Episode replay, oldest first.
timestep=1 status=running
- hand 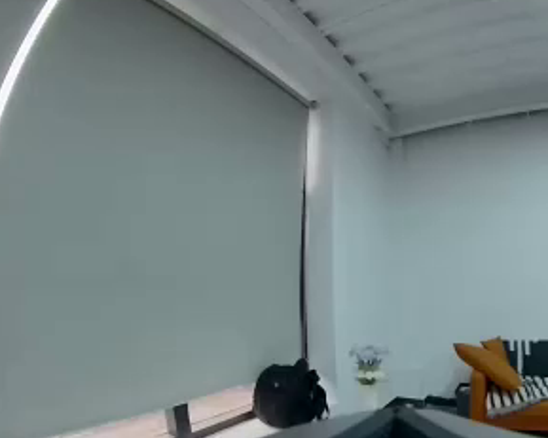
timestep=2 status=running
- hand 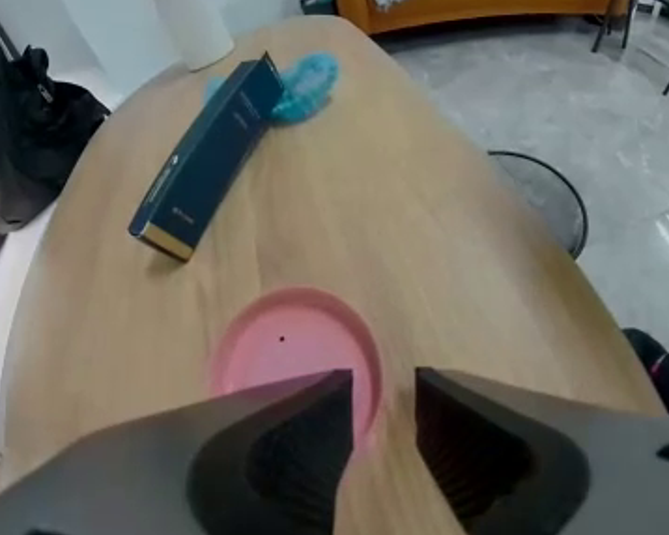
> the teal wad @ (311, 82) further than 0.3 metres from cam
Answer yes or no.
No.
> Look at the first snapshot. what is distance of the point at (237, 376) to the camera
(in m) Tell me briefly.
1.45 metres, roughly.
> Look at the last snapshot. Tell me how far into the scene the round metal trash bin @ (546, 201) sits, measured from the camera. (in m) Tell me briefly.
The round metal trash bin @ (546, 201) sits about 0.38 metres away.
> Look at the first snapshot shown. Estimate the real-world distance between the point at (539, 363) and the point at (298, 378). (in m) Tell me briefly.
About 1.85 metres.
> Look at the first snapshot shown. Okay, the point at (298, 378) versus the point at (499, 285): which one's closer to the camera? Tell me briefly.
It's the point at (298, 378).
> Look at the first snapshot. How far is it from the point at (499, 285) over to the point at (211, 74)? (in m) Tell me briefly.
~2.51 metres
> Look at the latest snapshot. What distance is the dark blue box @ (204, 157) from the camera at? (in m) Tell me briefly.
About 0.19 metres.
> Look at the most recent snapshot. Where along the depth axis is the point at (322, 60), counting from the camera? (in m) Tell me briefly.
That's 0.21 metres.
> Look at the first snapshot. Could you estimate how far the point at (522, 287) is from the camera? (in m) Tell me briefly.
It's 1.63 metres away.
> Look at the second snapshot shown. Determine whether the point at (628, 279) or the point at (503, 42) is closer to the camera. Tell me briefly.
It's the point at (628, 279).
